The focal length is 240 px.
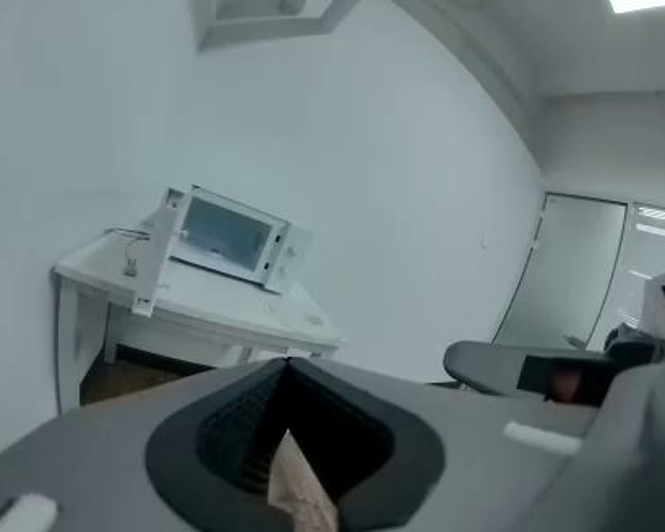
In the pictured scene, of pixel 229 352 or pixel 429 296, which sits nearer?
pixel 229 352

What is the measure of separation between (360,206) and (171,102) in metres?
1.018

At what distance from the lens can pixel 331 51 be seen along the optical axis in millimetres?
947

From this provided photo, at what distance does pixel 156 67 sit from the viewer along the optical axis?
47.4 cm

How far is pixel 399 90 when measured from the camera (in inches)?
46.11

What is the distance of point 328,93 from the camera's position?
1.011 metres

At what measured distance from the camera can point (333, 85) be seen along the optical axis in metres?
1.008

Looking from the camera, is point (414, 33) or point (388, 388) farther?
point (414, 33)

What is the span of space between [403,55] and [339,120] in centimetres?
62.4

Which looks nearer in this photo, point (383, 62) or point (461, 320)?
point (383, 62)

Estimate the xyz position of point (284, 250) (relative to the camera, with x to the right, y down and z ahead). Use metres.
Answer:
(-0.154, -0.049, 0.778)

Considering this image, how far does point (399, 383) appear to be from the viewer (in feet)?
0.288

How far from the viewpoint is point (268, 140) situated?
3.160ft

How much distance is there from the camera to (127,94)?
1.322 ft

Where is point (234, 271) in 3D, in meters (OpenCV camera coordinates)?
(-0.324, 0.022, 0.768)

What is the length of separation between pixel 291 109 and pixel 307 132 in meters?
0.129

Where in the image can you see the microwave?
[232, 237]

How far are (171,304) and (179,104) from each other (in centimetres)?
83.9
